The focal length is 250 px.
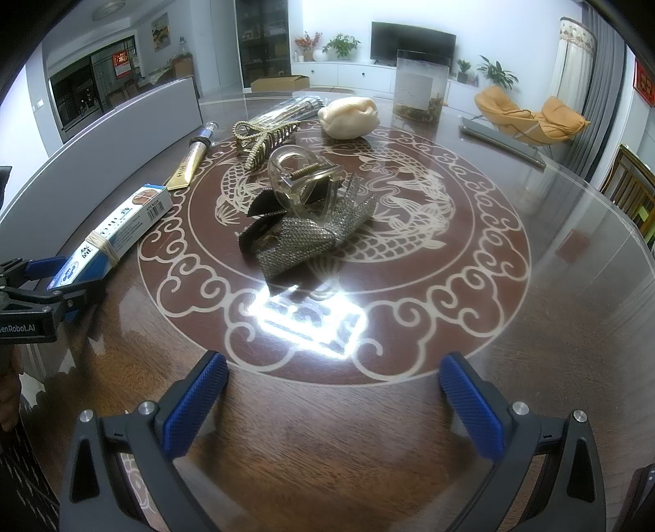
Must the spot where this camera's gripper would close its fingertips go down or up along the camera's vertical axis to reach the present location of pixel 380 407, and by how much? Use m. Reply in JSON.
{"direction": "down", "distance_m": 0.022}

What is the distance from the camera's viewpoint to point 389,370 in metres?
0.12

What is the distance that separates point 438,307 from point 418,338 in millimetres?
24

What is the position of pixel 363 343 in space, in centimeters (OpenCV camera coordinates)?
(1.6, 3.2, 12.4)

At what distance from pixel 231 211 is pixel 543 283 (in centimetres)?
25.5

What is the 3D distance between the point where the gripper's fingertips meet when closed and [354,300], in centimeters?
2.9

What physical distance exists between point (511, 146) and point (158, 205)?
0.50 m

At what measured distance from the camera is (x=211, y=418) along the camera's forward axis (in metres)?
0.10

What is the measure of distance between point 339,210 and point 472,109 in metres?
3.05

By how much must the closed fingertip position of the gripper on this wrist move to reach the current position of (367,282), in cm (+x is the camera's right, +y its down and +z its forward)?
(1.9, -3.5, 1.7)

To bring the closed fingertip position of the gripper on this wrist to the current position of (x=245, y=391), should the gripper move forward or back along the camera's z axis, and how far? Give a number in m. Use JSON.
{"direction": "back", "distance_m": 0.021}

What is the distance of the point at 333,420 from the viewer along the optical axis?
101 millimetres

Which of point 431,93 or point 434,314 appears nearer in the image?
point 434,314

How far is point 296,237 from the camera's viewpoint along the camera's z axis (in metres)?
0.14

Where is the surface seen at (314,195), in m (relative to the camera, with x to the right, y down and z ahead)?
(-0.010, -0.047, 0.135)

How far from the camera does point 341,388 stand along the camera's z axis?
4.34 inches

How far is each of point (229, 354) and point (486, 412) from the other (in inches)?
4.65

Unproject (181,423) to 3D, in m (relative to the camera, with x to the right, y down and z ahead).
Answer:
(-0.050, 0.047, 0.063)

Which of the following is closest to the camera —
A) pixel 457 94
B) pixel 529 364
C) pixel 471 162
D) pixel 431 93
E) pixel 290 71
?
pixel 529 364

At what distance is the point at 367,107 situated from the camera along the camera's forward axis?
8.93 inches

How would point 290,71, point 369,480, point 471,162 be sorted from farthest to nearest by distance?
point 290,71 > point 471,162 > point 369,480

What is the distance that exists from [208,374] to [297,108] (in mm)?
369

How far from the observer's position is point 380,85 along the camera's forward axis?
7.321 feet

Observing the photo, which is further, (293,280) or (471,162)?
(471,162)

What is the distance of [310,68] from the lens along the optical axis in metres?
2.31

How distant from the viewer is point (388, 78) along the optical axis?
6.996 ft

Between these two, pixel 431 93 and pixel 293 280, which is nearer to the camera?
pixel 293 280
